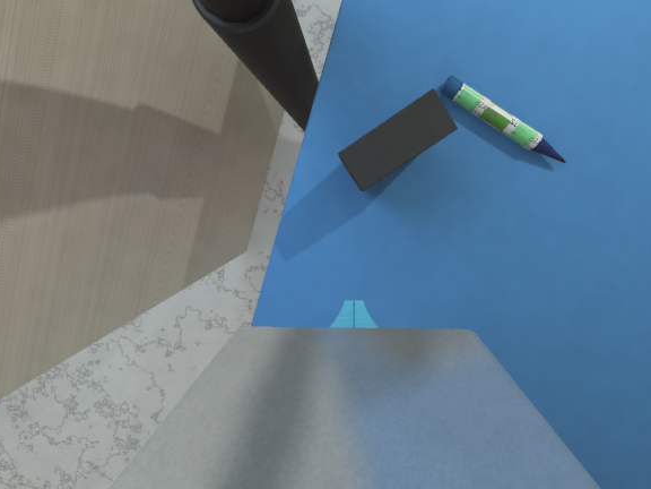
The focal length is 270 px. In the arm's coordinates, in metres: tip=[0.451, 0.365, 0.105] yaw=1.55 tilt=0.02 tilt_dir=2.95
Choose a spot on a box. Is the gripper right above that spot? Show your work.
Box: pixel (397, 140)
Spot straight below the gripper: (353, 247)
Offset right in the image ≈ 0.033 m
Offset up in the image ≈ 0.102 m
Image right, in the arm's axes = (cos(yaw), sin(yaw)) = (cos(1.55), sin(1.55)) = (0.021, 1.000)
Image up, in the arm's axes = (-sin(yaw), cos(yaw)) = (-1.000, 0.021)
Move = offset right · image right + offset up · image up = 0.033 · (0.021, 1.000) + 0.102 · (-1.000, 0.021) = (-0.101, 0.035) m
Goal = tip + move = (0.451, 0.365) + (-0.101, 0.035) = (0.350, 0.400) m
Length of the move = √((-0.101)² + 0.035²) = 0.107 m
Lined up (within 0.02 m)? 0.107 ≥ 0.02, so no
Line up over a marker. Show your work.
Marker: pixel (497, 118)
Spot straight below the gripper: (353, 247)
Offset right in the image ≈ 0.139 m
Offset up in the image ≈ 0.133 m
Image right, in the arm's axes = (cos(yaw), sin(yaw)) = (cos(1.55), sin(1.55)) = (0.021, 1.000)
Image up, in the arm's axes = (-sin(yaw), cos(yaw)) = (-1.000, 0.021)
Move = offset right · image right + offset up · image up = 0.139 · (0.021, 1.000) + 0.133 · (-1.000, 0.021) = (-0.130, 0.142) m
Goal = tip + move = (0.451, 0.365) + (-0.130, 0.142) = (0.321, 0.507) m
Length of the move = √((-0.130)² + 0.142²) = 0.193 m
Lined up to begin with (within 0.02 m)? 0.193 ≥ 0.02, so no
